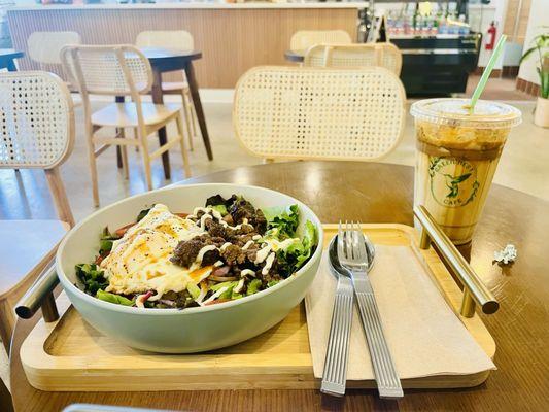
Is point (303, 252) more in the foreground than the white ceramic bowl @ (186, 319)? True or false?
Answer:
false
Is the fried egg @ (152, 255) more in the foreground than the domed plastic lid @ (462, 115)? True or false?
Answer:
true
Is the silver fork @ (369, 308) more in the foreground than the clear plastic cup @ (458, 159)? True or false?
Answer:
true
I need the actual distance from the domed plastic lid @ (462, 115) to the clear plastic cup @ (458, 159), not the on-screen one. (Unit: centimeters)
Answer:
4.1 centimeters
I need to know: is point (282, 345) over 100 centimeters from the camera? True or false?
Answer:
false
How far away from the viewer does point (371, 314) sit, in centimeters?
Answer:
50.1 centimeters
